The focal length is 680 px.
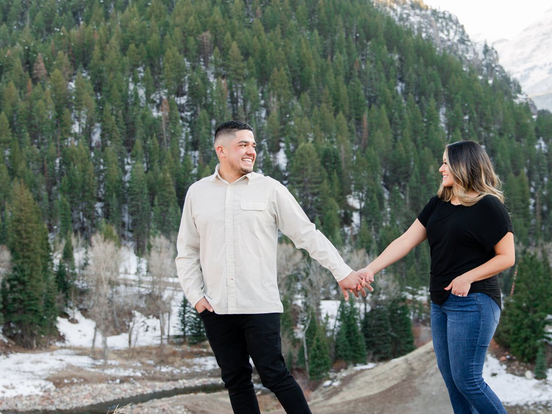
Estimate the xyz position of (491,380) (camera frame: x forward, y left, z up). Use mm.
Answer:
(36454, -11901, -9605)

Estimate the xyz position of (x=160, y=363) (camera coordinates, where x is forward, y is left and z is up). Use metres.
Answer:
(48.26, 7.89, -10.86)

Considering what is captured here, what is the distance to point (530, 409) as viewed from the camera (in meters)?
32.4

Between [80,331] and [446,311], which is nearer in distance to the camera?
[446,311]

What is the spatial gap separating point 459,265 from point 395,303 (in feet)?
147

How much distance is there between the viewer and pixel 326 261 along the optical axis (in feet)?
15.0

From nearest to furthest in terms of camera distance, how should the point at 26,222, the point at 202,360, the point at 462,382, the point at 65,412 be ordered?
the point at 462,382 < the point at 65,412 < the point at 202,360 < the point at 26,222

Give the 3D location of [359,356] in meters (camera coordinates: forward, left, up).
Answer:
(44.59, -5.57, -9.89)

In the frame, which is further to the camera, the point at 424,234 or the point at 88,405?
the point at 88,405

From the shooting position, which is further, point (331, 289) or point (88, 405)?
point (331, 289)

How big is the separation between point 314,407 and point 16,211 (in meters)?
42.4

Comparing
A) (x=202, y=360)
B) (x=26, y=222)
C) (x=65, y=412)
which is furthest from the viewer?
(x=26, y=222)

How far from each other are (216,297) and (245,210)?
62 centimetres

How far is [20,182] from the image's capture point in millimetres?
78496

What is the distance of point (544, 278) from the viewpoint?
132 feet

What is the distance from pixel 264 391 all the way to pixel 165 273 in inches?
744

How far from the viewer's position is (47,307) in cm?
5318

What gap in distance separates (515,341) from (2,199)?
61.5 m

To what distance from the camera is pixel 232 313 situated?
15.3 feet

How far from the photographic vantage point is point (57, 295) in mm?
56711

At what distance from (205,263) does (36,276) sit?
2035 inches

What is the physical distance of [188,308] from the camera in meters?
53.7

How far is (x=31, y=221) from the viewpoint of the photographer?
61392 mm
